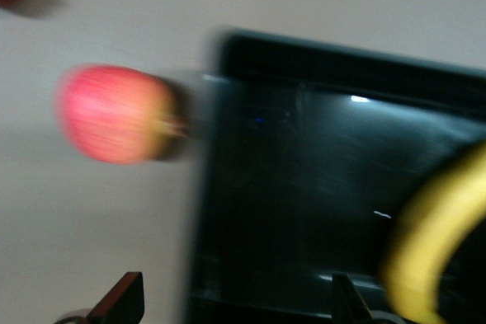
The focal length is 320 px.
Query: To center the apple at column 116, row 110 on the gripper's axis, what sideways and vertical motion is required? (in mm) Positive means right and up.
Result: [-85, 97]
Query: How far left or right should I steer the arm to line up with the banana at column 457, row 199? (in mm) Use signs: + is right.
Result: 171
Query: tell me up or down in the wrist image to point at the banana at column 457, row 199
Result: up
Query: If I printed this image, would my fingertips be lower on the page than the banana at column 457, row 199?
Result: yes
